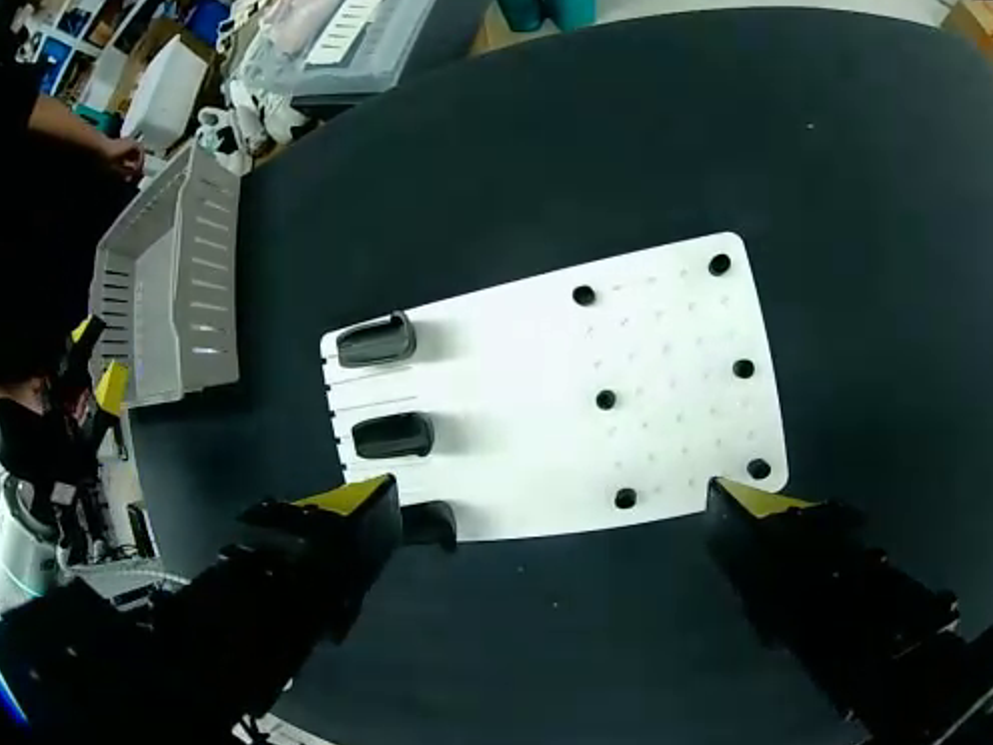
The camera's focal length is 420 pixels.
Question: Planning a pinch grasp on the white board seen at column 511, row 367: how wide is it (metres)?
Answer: 0.156 m wide.

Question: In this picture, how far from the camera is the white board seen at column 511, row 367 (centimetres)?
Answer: The depth is 25.2 cm.

